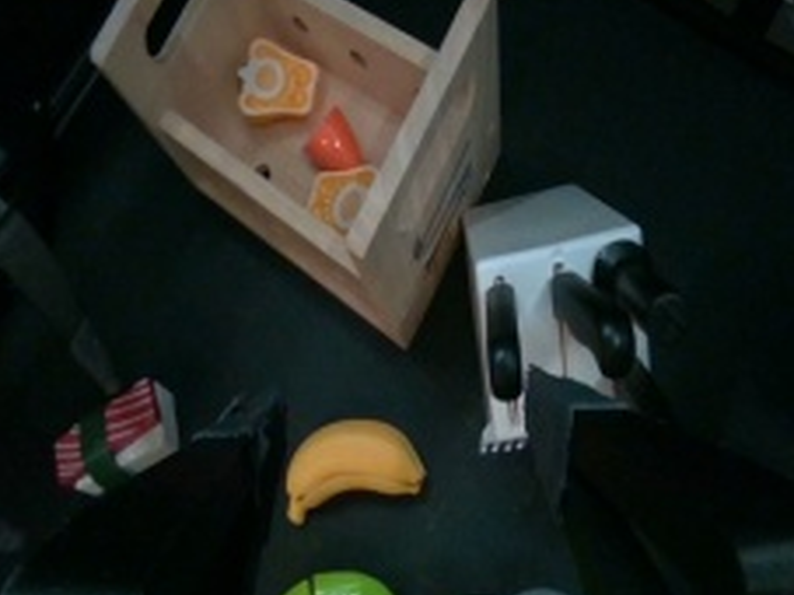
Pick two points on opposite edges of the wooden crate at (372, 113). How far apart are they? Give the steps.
Physical size ~ 23.8 cm
Opposite edges: (122, 4), (481, 184)
Apparent size = sqrt((481 - 122)**2 + (184 - 4)**2) = 402 px
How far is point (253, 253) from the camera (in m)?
0.42
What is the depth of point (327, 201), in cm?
37.9
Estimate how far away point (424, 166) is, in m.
0.28
